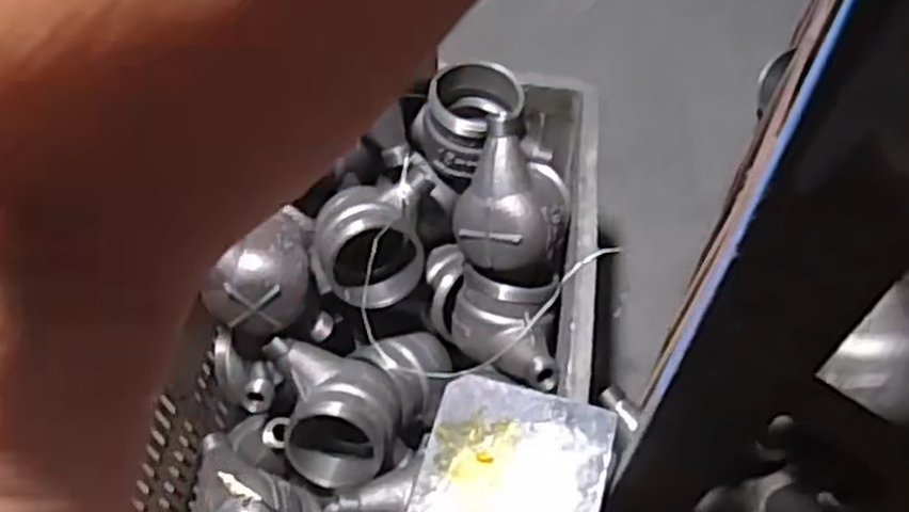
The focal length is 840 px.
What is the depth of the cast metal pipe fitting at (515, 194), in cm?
68.4
